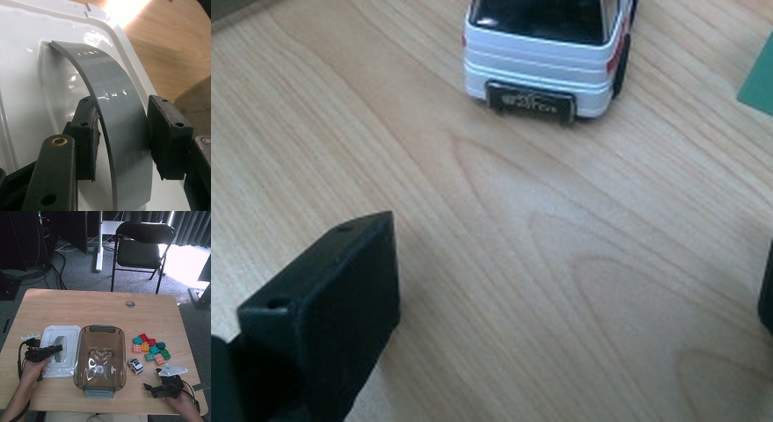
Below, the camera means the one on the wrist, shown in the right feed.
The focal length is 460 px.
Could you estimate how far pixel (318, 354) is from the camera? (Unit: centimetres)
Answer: 6.4 centimetres
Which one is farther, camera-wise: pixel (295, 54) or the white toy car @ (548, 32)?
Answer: pixel (295, 54)
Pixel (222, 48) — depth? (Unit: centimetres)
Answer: 14.9 centimetres
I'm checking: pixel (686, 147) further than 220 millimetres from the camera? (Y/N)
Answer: N
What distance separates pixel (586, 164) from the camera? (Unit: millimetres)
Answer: 117 millimetres
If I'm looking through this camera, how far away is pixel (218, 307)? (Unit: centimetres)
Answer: 10.7 centimetres
